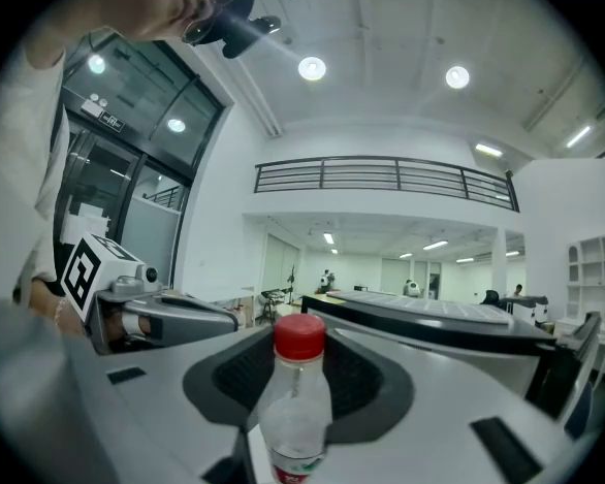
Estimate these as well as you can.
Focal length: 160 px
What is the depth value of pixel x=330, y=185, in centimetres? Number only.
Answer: 305.2
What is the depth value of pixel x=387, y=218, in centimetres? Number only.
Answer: 258.6
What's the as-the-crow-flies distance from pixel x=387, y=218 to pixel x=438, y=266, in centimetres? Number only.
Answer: 529.0
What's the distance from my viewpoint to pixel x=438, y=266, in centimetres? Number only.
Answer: 534.3
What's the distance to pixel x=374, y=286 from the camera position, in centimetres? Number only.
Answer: 612.0
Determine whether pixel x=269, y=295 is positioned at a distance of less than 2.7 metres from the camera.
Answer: No
